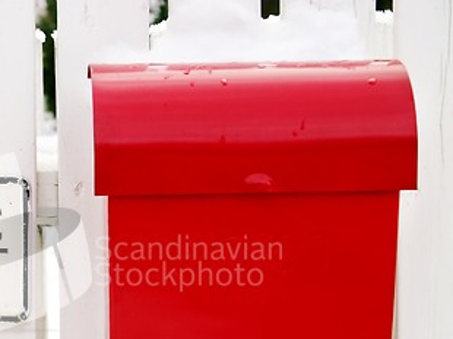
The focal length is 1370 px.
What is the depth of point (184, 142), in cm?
147.0
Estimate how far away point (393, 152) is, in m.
1.467
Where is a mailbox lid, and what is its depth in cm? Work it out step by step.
Pixel: (254, 127)
Endpoints: (94, 130), (415, 127)
Size in the image = sqrt((415 - 94)^2 + (130 - 127)^2) = 321 px
True size ≈ 34.6 cm
Distance = focal length * true size / size in the image = 1370 * 34.6 / 321 = 147.7 cm
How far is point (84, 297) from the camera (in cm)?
164.9
